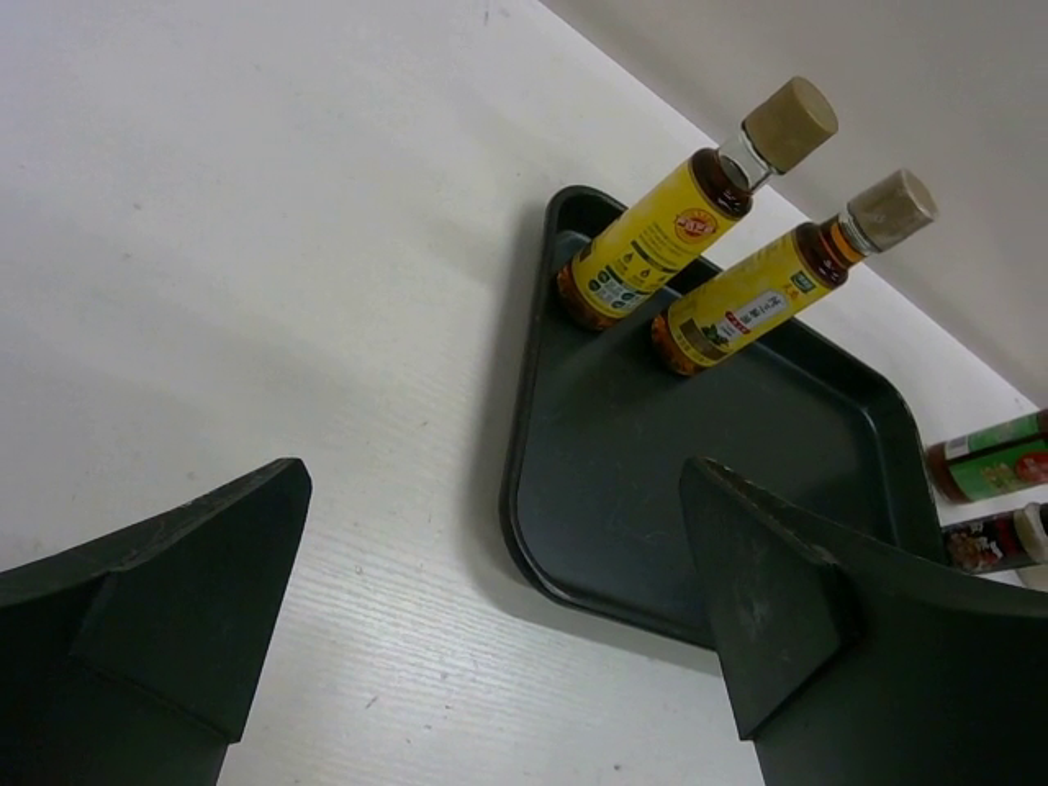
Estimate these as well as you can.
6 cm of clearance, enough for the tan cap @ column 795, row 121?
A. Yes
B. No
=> A.
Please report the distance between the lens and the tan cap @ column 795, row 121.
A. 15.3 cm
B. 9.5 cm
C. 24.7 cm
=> C.
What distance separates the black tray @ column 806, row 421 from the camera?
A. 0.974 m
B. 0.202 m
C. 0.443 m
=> C.
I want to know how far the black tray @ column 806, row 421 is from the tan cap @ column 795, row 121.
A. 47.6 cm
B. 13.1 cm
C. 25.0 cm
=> C.
